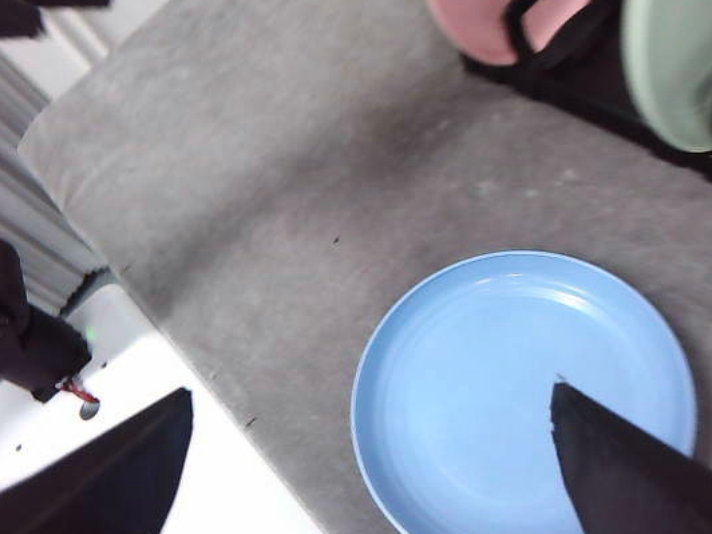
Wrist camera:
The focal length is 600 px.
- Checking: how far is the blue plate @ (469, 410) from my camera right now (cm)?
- about 38.2 centimetres
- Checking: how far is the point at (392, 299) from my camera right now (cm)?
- about 45.3 centimetres
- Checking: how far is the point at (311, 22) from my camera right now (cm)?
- about 66.9 centimetres
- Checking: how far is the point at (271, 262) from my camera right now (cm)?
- about 51.6 centimetres
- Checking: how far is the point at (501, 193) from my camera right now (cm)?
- about 46.5 centimetres
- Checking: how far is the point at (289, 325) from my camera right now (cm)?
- about 47.6 centimetres
